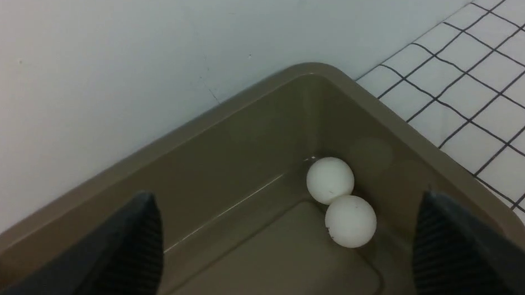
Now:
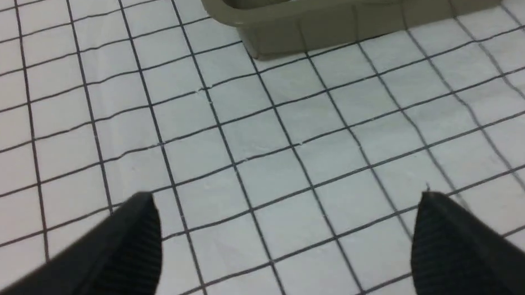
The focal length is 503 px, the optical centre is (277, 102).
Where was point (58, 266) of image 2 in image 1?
on the gripper
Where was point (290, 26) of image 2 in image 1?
out of view
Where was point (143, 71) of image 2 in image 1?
out of view
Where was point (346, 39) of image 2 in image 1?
out of view
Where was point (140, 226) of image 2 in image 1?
on the gripper
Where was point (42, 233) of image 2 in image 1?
out of view
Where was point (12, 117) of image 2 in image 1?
out of view
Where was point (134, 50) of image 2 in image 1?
out of view
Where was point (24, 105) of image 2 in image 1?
out of view
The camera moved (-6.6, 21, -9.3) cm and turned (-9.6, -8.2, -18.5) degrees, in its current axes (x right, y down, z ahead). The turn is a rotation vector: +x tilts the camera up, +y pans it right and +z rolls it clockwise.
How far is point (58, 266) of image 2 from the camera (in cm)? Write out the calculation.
In image 1: it moves with the camera, so can't triangulate
Depth by eye: about 8.2 cm
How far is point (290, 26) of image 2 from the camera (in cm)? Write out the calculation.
In image 1: out of view, so can't triangulate
Depth by eye: about 39.0 cm
